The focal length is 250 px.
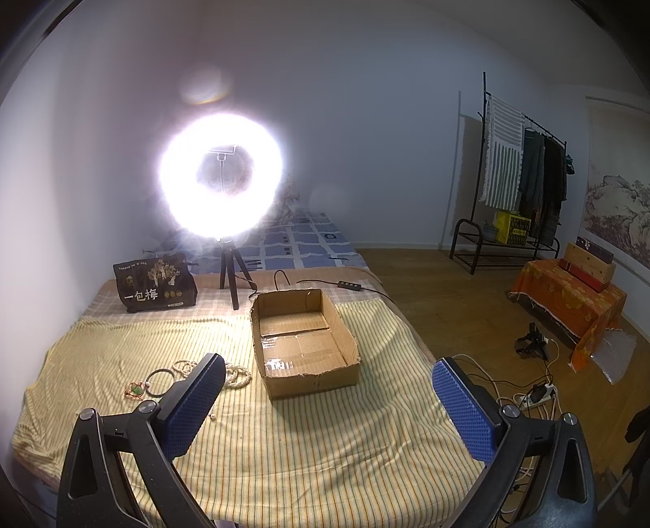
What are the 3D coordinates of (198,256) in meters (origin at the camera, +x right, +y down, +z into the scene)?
(-0.547, -0.111, 0.964)

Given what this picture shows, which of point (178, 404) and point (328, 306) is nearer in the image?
point (178, 404)

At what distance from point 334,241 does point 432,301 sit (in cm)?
68.1

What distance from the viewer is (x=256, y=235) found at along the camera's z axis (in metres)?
1.248

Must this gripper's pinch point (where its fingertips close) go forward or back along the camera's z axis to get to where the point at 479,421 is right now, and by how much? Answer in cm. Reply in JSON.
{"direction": "back", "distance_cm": 6.7}

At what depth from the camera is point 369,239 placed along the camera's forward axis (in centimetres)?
207.1

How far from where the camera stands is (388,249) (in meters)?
2.118

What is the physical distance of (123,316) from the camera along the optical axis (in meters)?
0.533

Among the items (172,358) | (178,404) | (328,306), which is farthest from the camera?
(328,306)

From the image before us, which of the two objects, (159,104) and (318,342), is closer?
(318,342)

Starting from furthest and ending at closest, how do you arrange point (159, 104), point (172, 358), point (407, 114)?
point (407, 114) > point (159, 104) > point (172, 358)

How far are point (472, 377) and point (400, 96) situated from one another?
6.506 ft

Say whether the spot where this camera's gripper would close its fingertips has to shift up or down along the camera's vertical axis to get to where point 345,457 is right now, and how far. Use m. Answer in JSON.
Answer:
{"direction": "down", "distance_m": 0.216}

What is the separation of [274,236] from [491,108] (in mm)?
1919

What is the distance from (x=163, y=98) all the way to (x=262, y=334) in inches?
75.22

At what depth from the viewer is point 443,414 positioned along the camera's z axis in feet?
1.170

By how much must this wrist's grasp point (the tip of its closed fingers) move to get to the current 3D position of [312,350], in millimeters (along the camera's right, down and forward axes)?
(-29, 103, 366)

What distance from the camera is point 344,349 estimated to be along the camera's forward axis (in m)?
0.481

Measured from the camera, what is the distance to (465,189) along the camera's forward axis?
197.5 centimetres

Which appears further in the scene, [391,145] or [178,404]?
[391,145]

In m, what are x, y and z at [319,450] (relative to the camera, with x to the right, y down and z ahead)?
(-0.011, 0.248, 0.308)

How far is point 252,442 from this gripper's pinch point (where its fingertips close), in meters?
0.294

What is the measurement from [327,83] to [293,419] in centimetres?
199.2

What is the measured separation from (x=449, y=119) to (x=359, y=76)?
34.30 inches

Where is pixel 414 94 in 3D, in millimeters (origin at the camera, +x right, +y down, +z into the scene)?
(718, -1532, 1520)

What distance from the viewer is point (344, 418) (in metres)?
0.357

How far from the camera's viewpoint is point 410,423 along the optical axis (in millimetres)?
345
